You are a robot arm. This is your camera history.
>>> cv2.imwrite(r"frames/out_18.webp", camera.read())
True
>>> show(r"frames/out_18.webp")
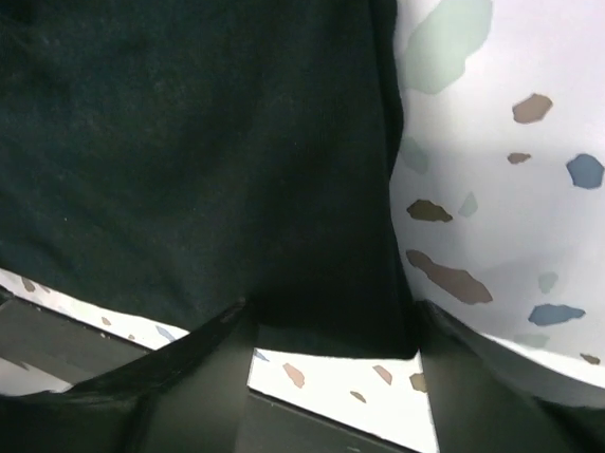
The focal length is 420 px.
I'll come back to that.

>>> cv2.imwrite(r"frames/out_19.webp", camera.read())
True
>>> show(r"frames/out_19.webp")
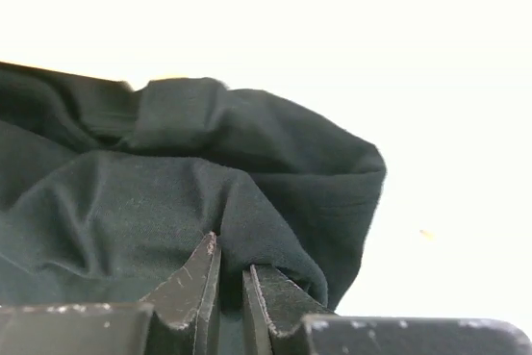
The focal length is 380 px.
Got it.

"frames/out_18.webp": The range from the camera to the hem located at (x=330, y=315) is 16cm.
